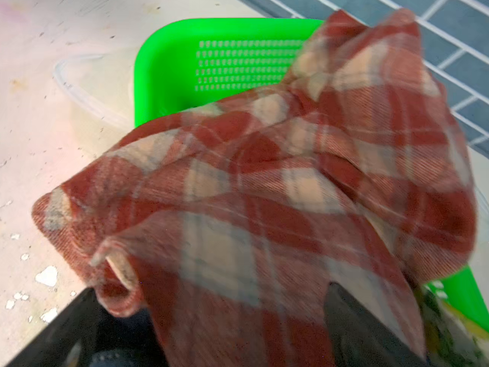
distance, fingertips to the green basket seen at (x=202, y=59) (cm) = 24.8
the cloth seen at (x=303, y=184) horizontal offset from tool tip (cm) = right by 7.7
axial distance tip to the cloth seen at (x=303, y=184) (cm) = 10.3
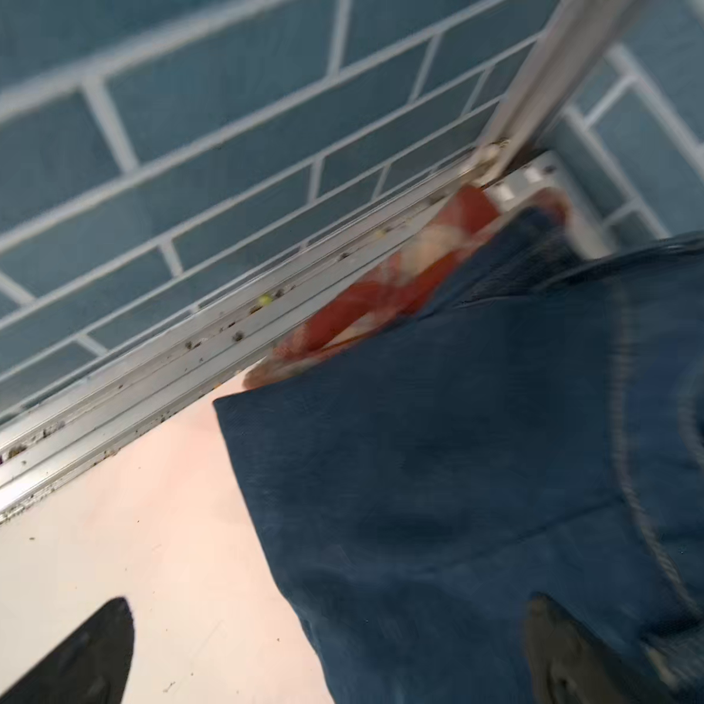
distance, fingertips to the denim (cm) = 8.6
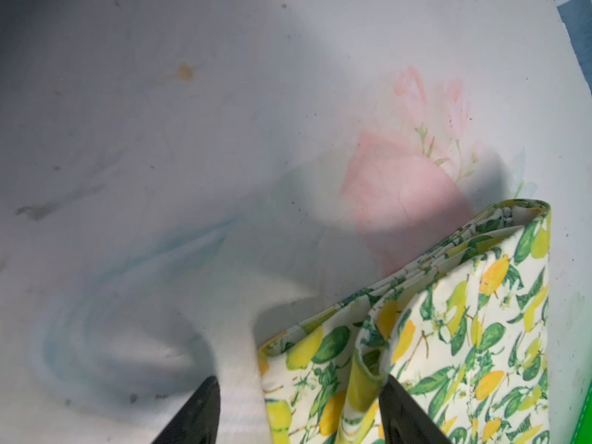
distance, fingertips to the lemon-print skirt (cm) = 7.5
